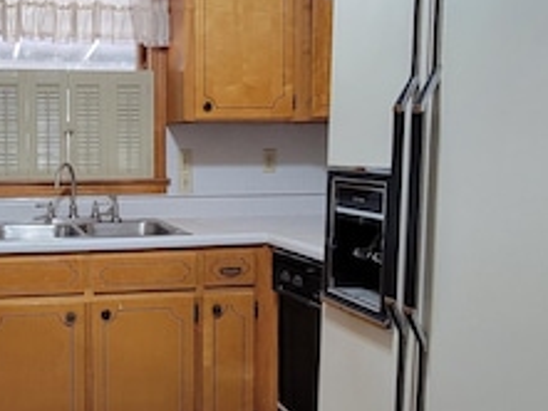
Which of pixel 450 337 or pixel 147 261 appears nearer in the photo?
pixel 450 337

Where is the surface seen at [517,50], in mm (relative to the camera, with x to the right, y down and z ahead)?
(398, -272, 1272)

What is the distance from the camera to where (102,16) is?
2777mm

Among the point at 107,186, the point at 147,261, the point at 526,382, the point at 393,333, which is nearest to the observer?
the point at 526,382

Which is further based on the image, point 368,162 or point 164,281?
point 164,281

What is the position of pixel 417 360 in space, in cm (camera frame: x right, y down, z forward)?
(28, 33, 152)

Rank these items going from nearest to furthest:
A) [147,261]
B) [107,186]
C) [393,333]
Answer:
1. [393,333]
2. [147,261]
3. [107,186]

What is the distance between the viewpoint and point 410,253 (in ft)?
4.89

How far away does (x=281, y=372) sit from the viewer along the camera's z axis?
8.50ft

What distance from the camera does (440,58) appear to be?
1.43m

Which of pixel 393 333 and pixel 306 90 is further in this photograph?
pixel 306 90

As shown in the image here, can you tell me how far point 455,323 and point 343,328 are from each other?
1.37ft

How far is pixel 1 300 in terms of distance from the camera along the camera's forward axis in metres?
2.21

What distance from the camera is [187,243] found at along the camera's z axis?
2.49 m

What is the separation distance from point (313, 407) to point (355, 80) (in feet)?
3.94

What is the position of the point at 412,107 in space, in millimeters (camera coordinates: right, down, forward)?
(268, -207, 1476)

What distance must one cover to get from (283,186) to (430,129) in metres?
1.89

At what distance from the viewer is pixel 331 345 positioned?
1.85 metres

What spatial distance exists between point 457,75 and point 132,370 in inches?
64.0

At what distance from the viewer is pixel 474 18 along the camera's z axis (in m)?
1.36

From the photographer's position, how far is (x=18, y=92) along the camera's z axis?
268cm

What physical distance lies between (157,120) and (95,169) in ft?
1.23

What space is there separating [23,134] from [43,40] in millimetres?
428
